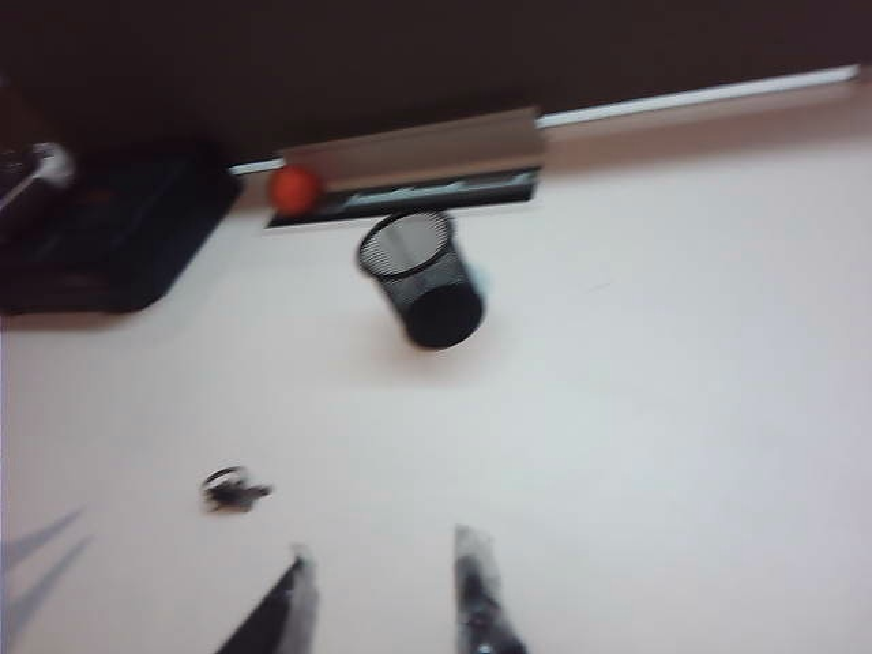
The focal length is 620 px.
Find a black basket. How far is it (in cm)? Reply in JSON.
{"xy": [420, 277], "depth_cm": 50.8}
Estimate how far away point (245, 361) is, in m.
0.65
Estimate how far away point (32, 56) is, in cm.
87.1
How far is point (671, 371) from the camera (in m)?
0.47
